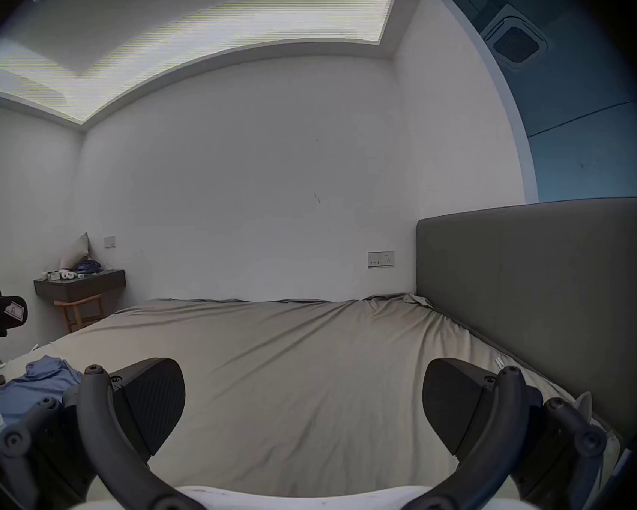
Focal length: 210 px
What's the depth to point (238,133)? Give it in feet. 4.1
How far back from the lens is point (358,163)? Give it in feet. 4.2
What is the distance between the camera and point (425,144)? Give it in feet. 3.7
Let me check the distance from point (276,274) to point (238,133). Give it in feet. 3.3
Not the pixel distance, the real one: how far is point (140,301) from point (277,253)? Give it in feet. 4.1
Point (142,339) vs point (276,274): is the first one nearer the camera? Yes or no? Yes
